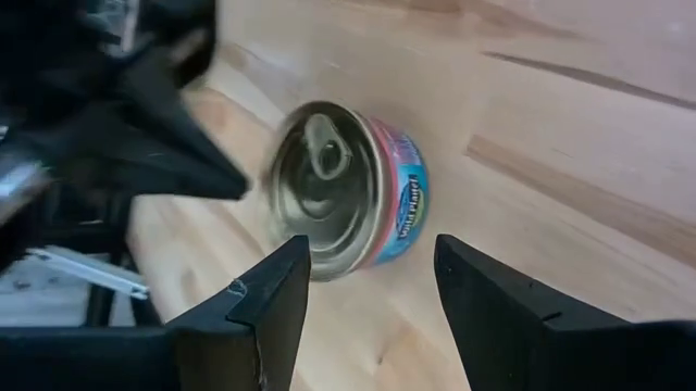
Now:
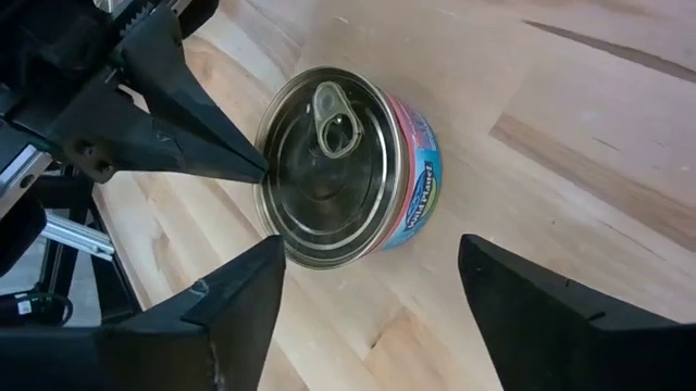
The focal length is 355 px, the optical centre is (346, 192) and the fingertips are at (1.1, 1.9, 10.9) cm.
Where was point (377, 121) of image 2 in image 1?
[362, 143]
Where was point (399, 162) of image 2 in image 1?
[381, 176]
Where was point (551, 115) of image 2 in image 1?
[513, 132]
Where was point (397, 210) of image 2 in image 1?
[384, 219]
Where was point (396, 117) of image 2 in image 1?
[377, 138]
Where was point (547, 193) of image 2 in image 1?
[518, 202]
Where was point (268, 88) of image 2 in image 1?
[273, 129]
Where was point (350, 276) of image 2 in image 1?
[354, 291]
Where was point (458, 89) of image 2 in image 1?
[431, 114]
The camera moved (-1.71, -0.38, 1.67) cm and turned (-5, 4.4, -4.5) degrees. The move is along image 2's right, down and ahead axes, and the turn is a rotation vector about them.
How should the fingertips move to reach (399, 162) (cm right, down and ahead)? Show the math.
Same point in image 1: (381, 176)
Lens distortion: small
Corrected for the turn = (381, 176) rotated by (5, -4.4, 4.5) degrees = (356, 147)
Disparity in x = 356 - 399 = -43 px
Pixels from centre = 356 - 346 = 10 px
Depth = (focal length · move right - pixels from centre · move ahead) / disparity = (355 · (-1.71) - 10 · 1.67) / (-43) = (-607.05 - 16.7) / (-43) = -623.75 / (-43) = 14.5 cm
Right of the camera = (x - centre x) · depth / focal length = (399 - 346) · 14.5 / 355 = 2.2 cm
Down from the camera = (y - centre y) · depth / focal length = (162 - 192) · 14.5 / 355 = -1.2 cm
Offset = (right, down, depth) - fingertips = (2.2, -1.2, 14.5) - (1.1, 1.9, 10.9) = (1.1, -3.1, 3.6) cm
Between the fingers? no
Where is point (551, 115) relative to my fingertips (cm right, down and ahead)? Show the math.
Same point in image 1: (513, 132)
Lens distortion: small
Corrected for the turn = (513, 132) rotated by (5, -4.4, 4.5) degrees = (489, 114)
Disparity in x = 489 - 551 = -62 px
Pixels from centre = 489 - 346 = 143 px
Depth = (focal length · move right - pixels from centre · move ahead) / disparity = (355 · (-1.71) - 143 · 1.67) / (-62) = (-607.05 - 238.81) / (-62) = -845.86 / (-62) = 13.6 cm
Right of the camera ≈ 8.0 cm
Down from the camera ≈ -3.0 cm
Offset = (right, down, depth) - fingertips = (8.0, -3.0, 13.6) - (1.1, 1.9, 10.9) = (6.9, -4.9, 2.7) cm
Between the fingers? no
